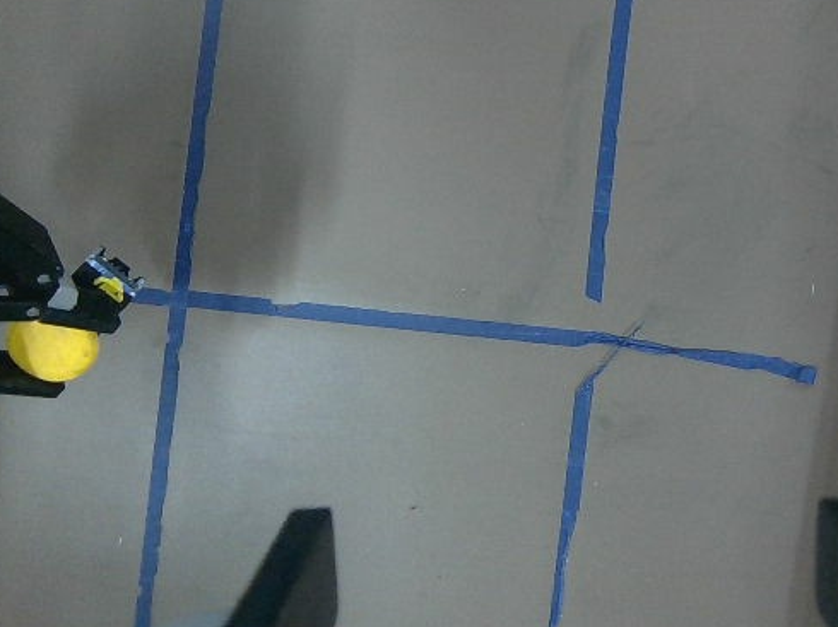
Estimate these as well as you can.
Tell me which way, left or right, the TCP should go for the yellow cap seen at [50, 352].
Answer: The answer is left.
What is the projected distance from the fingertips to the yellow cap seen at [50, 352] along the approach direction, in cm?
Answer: 19.7 centimetres or so.
